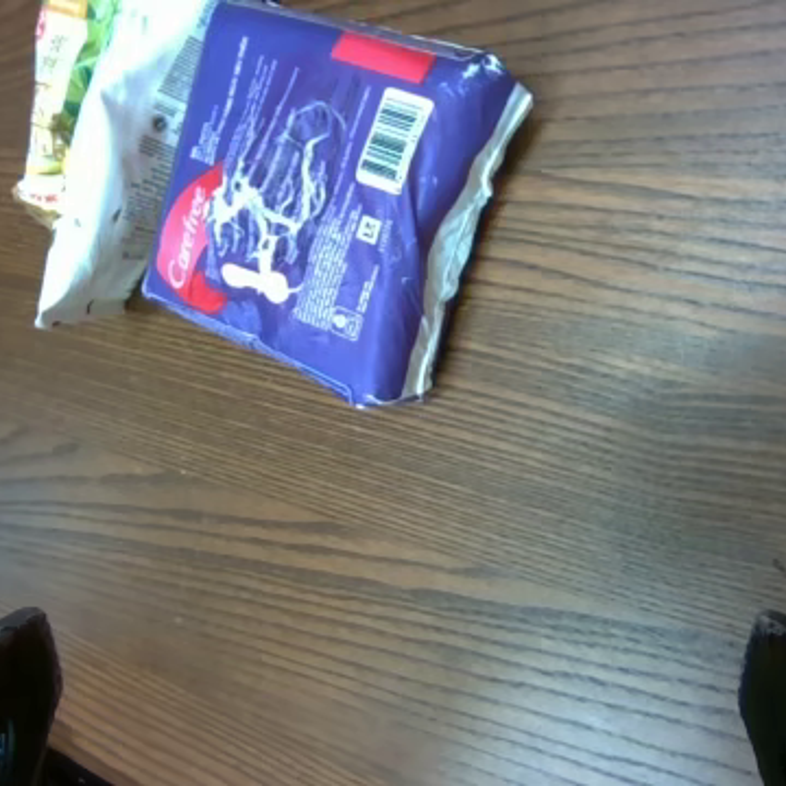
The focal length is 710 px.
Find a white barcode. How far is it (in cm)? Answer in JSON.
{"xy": [405, 110], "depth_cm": 23.7}
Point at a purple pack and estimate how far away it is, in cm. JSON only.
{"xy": [350, 123], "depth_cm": 24.4}
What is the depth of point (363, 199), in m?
0.245
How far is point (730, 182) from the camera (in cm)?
24.5
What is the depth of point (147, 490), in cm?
38.9
